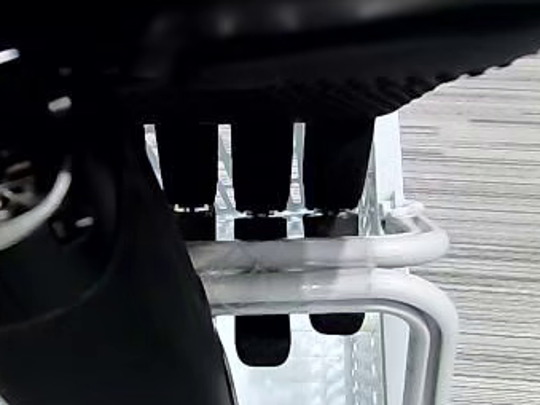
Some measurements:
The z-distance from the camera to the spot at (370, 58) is 59mm.
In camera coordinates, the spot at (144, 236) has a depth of 63mm.
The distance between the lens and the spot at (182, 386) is 75mm.
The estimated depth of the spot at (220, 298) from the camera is 95mm.
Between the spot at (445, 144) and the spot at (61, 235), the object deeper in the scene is the spot at (445, 144).
